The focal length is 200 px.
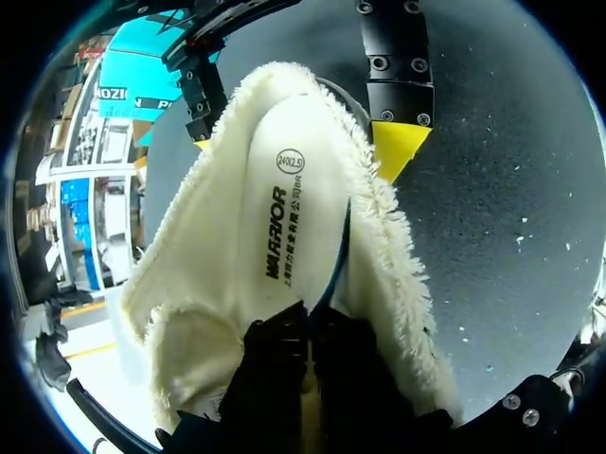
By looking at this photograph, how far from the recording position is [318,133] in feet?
0.28

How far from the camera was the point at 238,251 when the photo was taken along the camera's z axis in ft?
0.38

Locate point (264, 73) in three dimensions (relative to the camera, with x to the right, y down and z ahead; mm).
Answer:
(-22, -73, 67)

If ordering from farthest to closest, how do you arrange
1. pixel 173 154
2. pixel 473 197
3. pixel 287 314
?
1. pixel 173 154
2. pixel 287 314
3. pixel 473 197

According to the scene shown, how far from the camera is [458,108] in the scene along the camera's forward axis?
6.5 cm

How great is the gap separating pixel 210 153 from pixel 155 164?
0.31m

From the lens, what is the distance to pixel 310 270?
103 millimetres

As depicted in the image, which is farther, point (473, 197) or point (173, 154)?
point (173, 154)

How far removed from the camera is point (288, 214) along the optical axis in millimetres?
102

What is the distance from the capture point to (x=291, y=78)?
0.237 feet

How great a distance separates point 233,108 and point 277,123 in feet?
0.09

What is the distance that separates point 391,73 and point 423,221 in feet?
0.22

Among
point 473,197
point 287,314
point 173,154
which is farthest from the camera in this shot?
point 173,154

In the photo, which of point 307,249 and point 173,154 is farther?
point 173,154

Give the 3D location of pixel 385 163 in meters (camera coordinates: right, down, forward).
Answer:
(0.027, -0.026, 0.066)

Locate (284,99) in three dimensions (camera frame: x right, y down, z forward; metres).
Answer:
(-0.015, -0.072, 0.089)

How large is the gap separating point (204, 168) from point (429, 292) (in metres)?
0.13

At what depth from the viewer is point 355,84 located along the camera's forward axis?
90mm

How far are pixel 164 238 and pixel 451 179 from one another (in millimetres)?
134

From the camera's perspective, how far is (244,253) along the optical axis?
0.12 meters

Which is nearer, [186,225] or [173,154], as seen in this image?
[186,225]

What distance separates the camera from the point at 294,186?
98mm

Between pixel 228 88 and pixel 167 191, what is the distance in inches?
7.04
